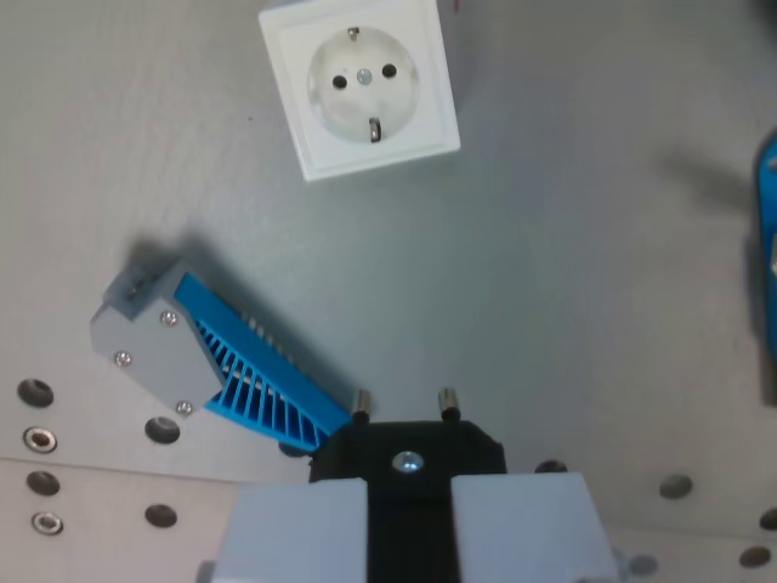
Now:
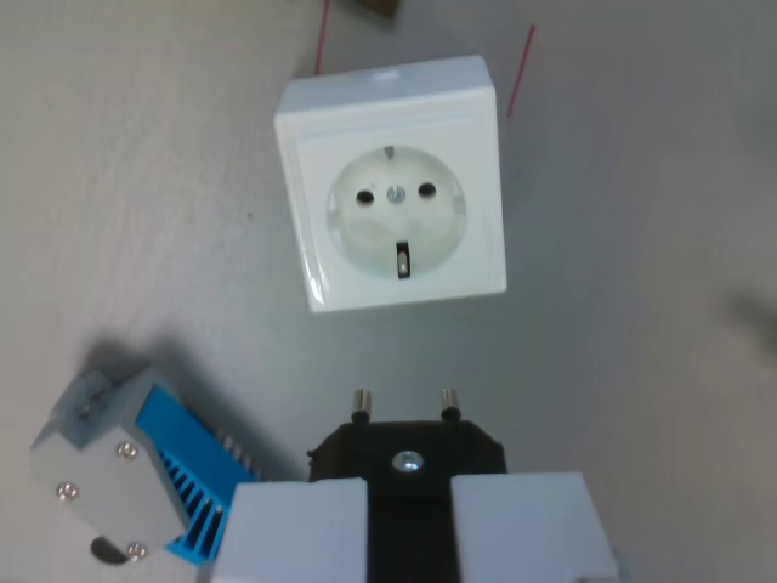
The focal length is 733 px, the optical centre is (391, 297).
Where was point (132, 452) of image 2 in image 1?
[173, 319]
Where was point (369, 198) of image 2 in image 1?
[343, 82]
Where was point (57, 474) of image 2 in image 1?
[114, 344]
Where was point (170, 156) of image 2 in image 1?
[181, 72]
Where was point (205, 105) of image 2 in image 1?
[206, 25]
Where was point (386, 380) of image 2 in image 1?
[379, 257]
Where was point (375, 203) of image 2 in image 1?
[348, 86]
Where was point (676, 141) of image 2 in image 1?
[599, 21]
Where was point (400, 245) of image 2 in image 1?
[371, 120]
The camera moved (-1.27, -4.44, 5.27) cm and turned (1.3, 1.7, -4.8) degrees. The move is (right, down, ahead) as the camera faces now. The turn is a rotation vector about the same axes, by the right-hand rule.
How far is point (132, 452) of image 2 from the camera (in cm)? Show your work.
In image 1: (173, 319)
Lens distortion: small
Without the rotation = (173, 319) rotated by (-1.3, -1.7, 4.8) degrees = (147, 316)
Shift in y = 316 - 452 = -136 px
Pixels from centre = 316 - 297 = 19 px
Depth = (focal length × move down - pixels from centre × move ahead) / shift = (733 × (-4.44) - 19 × 5.27) / (-136) = (-3254.52 - 100.13) / (-136) = -3354.65 / (-136) = 24.7 cm
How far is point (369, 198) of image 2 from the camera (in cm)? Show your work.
In image 1: (343, 82)
Lens distortion: small
Without the rotation = (343, 82) rotated by (-1.3, -1.7, 4.8) degrees = (339, 95)
Shift in y = 95 - 198 = -103 px
Pixels from centre = 95 - 297 = -202 px
Depth = (focal length × move down - pixels from centre × move ahead) / shift = (733 × (-4.44) - (-202) × 5.27) / (-103) = (-3254.52 - (-1064.54)) / (-103) = -2189.98 / (-103) = 21.3 cm
